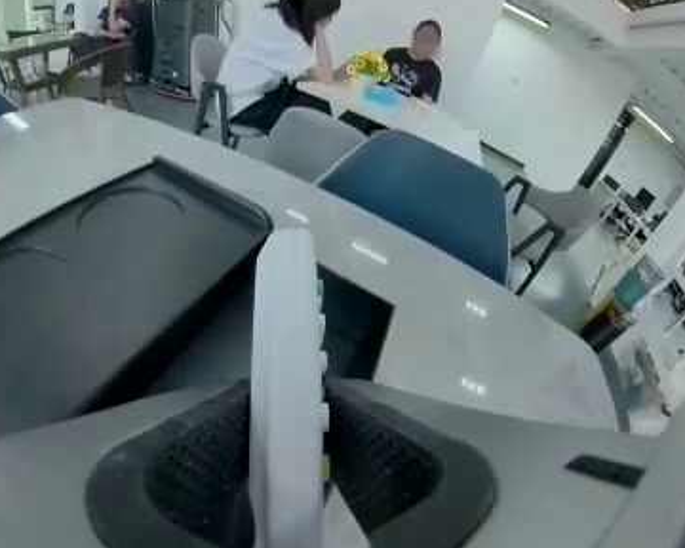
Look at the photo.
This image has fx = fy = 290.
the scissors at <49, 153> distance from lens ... not in view
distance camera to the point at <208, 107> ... 1105 mm
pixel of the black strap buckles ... no black strap buckles in view
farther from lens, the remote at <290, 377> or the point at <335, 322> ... the point at <335, 322>
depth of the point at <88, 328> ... 119 mm
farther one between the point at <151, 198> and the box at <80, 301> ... the point at <151, 198>
